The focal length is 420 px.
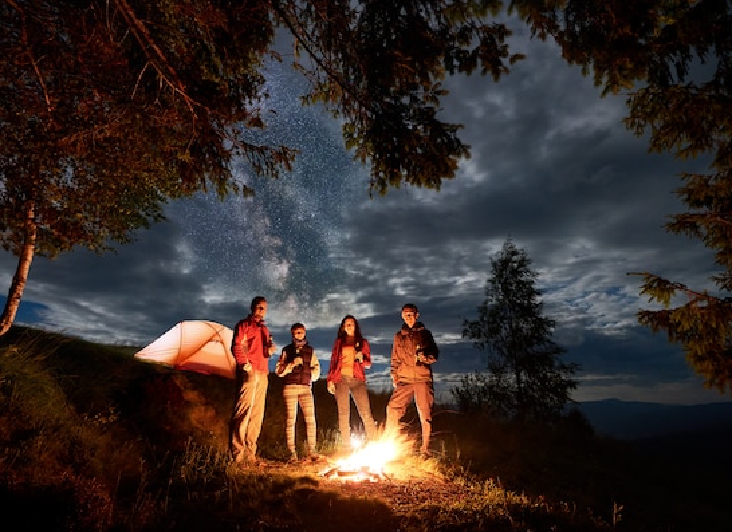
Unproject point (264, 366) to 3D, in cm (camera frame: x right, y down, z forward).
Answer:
(-186, 184, 759)

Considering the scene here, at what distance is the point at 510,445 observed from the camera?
12075mm

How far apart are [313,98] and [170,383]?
8.09 m

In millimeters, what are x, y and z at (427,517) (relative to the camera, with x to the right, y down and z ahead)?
(700, 2922, 4901)

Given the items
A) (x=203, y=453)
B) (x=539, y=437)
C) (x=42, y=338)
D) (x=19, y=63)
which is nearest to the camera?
(x=19, y=63)

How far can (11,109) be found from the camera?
17.5ft

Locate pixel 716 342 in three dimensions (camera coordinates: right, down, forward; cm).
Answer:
(509, 111, 629)

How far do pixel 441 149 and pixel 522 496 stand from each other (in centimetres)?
512

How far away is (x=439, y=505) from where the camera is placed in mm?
5368

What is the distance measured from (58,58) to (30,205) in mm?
2029

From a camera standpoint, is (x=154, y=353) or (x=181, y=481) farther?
(x=154, y=353)

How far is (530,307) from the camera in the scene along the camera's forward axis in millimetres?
17376

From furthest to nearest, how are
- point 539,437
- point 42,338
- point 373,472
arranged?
point 539,437 > point 42,338 > point 373,472

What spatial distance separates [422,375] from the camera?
793cm

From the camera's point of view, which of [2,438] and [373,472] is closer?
[2,438]

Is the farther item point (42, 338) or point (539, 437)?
point (539, 437)

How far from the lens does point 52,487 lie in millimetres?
4240

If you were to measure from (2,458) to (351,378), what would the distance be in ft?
17.7

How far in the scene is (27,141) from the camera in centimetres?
539

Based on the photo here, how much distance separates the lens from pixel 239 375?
7.29m

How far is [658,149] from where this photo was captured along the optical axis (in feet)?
19.6

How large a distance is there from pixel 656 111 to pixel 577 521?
5.48 meters

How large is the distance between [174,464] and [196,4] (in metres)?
6.78
